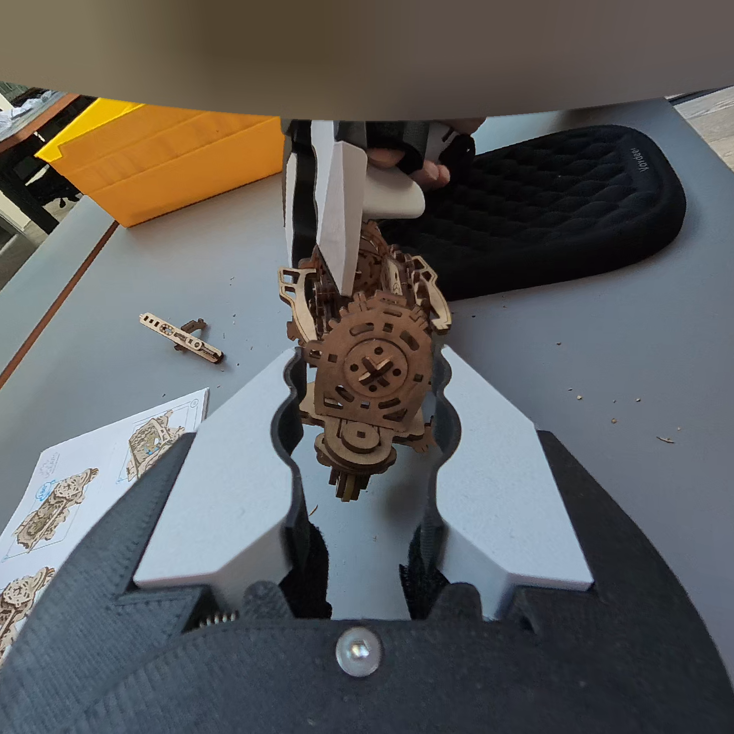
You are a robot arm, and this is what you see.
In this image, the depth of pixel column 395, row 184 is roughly 19.9cm.
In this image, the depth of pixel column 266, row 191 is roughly 42.1cm.
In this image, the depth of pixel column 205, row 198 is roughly 46.4cm.
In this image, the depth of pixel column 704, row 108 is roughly 138.4cm.
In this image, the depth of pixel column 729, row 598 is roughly 11.4cm.
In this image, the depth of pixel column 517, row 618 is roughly 5.9cm.
